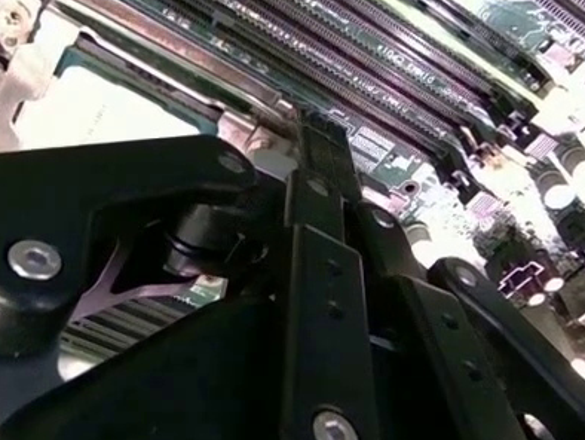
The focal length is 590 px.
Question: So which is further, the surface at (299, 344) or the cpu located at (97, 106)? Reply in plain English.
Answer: Looks like the cpu located at (97, 106).

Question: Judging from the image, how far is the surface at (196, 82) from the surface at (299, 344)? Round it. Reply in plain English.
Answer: roughly 9cm

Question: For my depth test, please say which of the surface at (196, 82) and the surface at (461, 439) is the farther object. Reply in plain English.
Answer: That would be the surface at (196, 82).

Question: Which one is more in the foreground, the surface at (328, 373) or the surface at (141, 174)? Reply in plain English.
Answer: The surface at (328, 373) is nearer.

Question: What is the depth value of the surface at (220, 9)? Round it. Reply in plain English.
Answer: That's 14cm.

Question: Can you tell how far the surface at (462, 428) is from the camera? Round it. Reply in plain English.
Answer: About 8cm.

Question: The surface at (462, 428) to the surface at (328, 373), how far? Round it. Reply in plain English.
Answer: Around 2cm.

